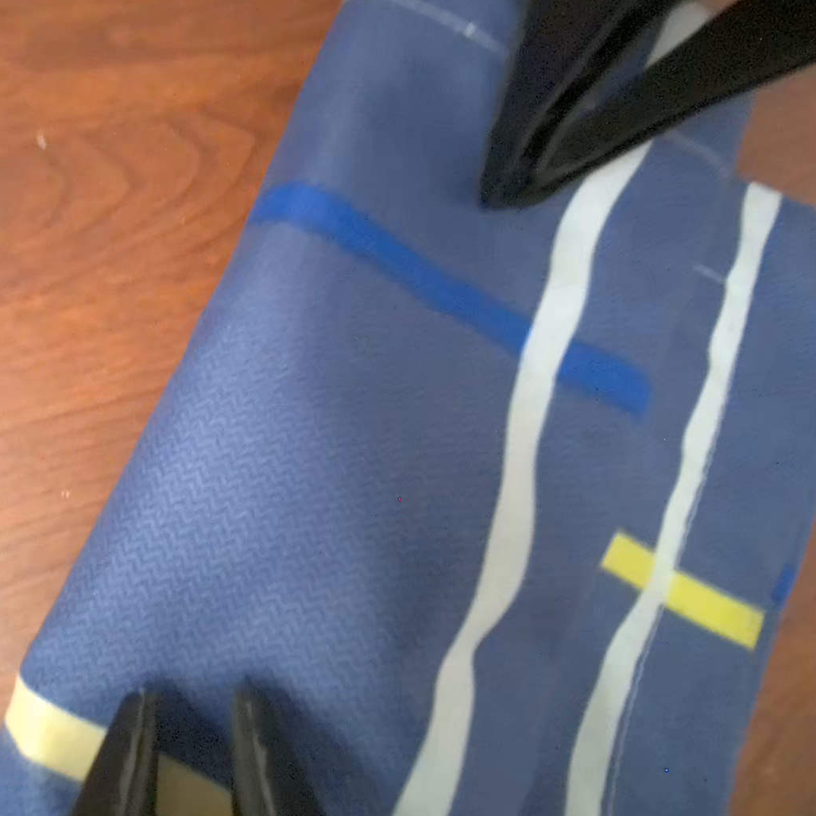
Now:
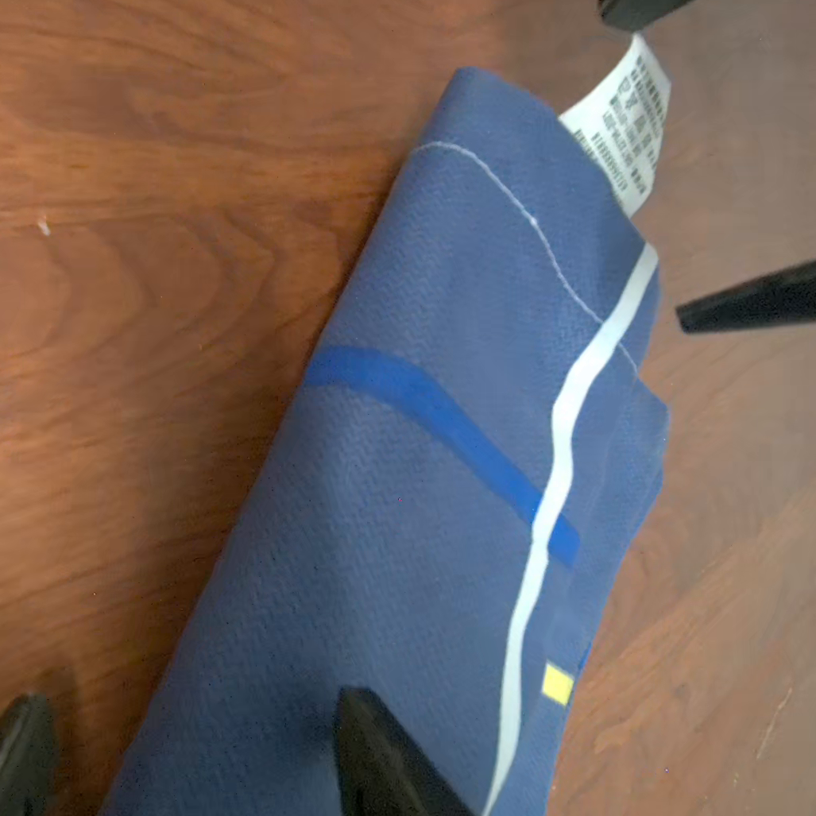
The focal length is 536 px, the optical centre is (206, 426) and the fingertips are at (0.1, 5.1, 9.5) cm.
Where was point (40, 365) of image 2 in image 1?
[40, 244]
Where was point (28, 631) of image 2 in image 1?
[31, 453]
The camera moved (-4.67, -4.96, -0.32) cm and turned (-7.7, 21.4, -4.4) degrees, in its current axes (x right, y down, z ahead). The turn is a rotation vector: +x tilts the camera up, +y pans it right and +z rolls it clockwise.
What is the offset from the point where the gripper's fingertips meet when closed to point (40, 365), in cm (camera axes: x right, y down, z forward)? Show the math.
Same point in image 1: (40, 244)
Lens distortion: small
With the camera's turn undone = (40, 244) rotated by (7.7, -21.4, 4.4) degrees = (-221, 80)
Shift in y = 80 - 365 = -285 px
Pixels from centre = 80 - 426 = -346 px
Depth = (focal length × move down - pixels from centre × move ahead) / shift = (536 × (-4.96) - (-346) × (-0.32)) / (-285) = (-2658.56 - 110.72) / (-285) = -2769.28 / (-285) = 9.7 cm
Right of the camera = (x - centre x) × depth / focal length = (40 - 206) × 9.7 / 536 = -3.0 cm
Down from the camera = (y - centre y) × depth / focal length = (365 - 426) × 9.7 / 536 = -1.1 cm
Offset = (right, down, depth) - fingertips = (-3.0, -1.1, 9.7) - (0.1, 5.1, 9.5) = (-3.1, -6.2, 0.2) cm
Between the fingers? no
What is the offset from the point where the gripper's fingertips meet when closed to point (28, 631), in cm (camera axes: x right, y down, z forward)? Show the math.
Same point in image 1: (31, 453)
Lens distortion: small
With the camera's turn undone = (31, 453) rotated by (7.7, -21.4, 4.4) degrees = (-236, 352)
Shift in y = 352 - 631 = -279 px
Pixels from centre = 352 - 426 = -74 px
Depth = (focal length × move down - pixels from centre × move ahead) / shift = (536 × (-4.96) - (-74) × (-0.32)) / (-279) = (-2658.56 - 23.68) / (-279) = -2682.24 / (-279) = 9.6 cm
Right of the camera ≈ -3.2 cm
Down from the camera ≈ 3.4 cm
Offset = (right, down, depth) - fingertips = (-3.2, 3.4, 9.6) - (0.1, 5.1, 9.5) = (-3.3, -1.7, 0.1) cm
Between the fingers? maybe
